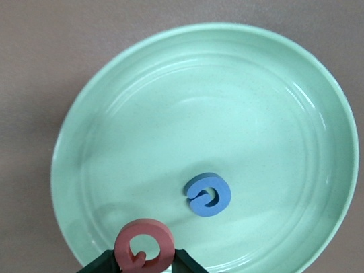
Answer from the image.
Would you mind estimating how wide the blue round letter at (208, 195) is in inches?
1.2
